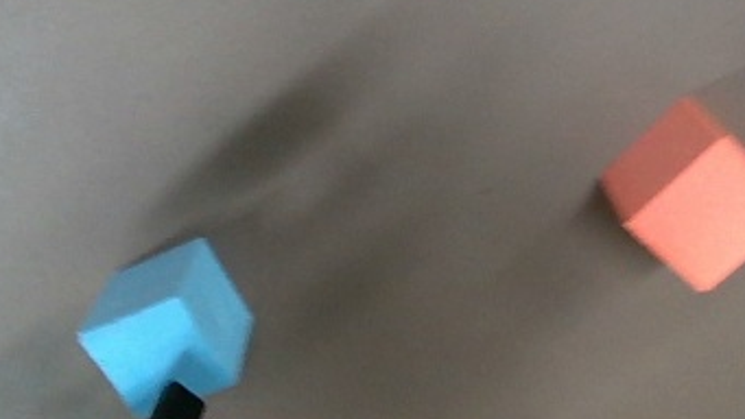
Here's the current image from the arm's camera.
**Question:** If the wrist turned the camera toward the blue block located at (169, 326), would it be turning left or right?
**Answer:** left

**Question:** Which of the orange block located at (704, 195) or the blue block located at (169, 326) survives longer if the picture is cropped downward from its top?
**Answer:** the blue block

**Question:** From the viewpoint of someone looking back toward the camera, is the blue block located at (169, 326) right of the orange block located at (704, 195)?
**Answer:** yes

**Question:** Which border of the image, left or right, is nearer to the orange block located at (704, 195)?
**Answer:** right

